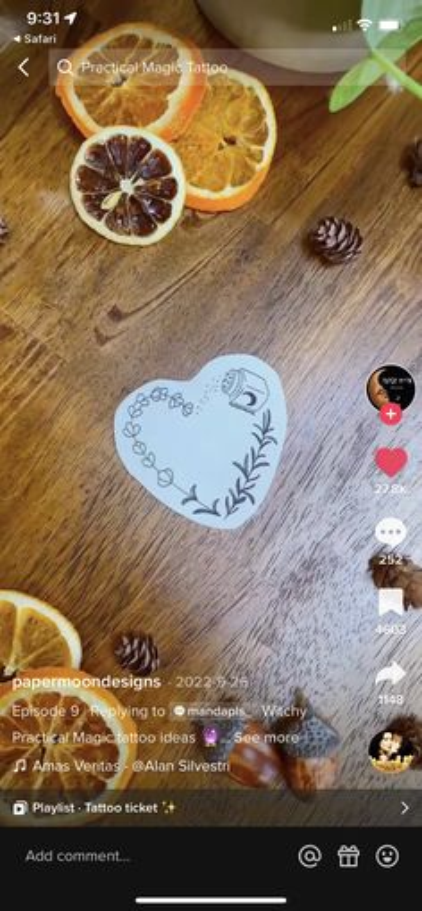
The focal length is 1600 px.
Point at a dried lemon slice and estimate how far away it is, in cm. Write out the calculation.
Pixel: (127, 186)
Endpoints: (92, 136), (165, 234)
Apparent span = sqrt((165 - 92)**2 + (234 - 136)**2) = 122 px
Physical span ~ 5.4 cm
Distance from the camera = focal length * physical span / apparent span = 1600 * 5.4 / 122 = 70.8 cm
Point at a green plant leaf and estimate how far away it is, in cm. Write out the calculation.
Pixel: (354, 84)
Endpoints: (329, 109), (376, 61)
Apparent span = sqrt((376 - 329)**2 + (109 - 61)**2) = 67 px
Physical span ~ 2.9 cm
Distance from the camera = focal length * physical span / apparent span = 1600 * 2.9 / 67 = 69.3 cm
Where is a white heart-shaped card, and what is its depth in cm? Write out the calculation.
Pixel: (206, 440)
Endpoints: (136, 479), (283, 393)
Apparent span = sqrt((283 - 136)**2 + (479 - 393)**2) = 170 px
Physical span ~ 7.4 cm
Distance from the camera = focal length * physical span / apparent span = 1600 * 7.4 / 170 = 69.6 cm
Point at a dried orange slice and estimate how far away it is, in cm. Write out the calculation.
Pixel: (135, 81)
Endpoints: (56, 86), (204, 75)
Apparent span = sqrt((204 - 56)**2 + (86 - 75)**2) = 148 px
Physical span ~ 6.4 cm
Distance from the camera = focal length * physical span / apparent span = 1600 * 6.4 / 148 = 69.2 cm
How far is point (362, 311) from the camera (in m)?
0.71
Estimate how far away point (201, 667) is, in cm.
69.8
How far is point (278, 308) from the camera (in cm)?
70.7
